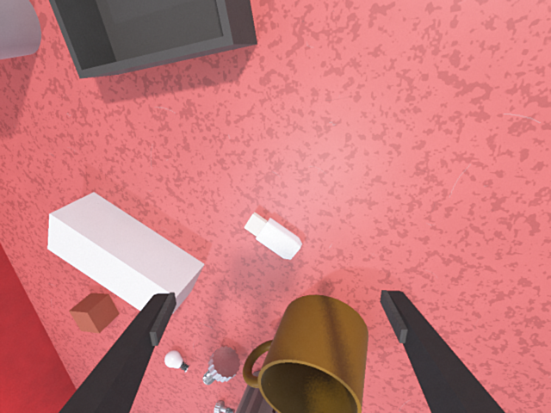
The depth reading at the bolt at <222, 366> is 38.4 cm.
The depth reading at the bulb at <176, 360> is 43.7 cm.
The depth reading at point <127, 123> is 30.2 cm.
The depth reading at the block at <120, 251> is 31.9 cm.
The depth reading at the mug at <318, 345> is 26.4 cm.
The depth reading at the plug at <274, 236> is 29.0 cm.
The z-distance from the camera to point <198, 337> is 42.1 cm.
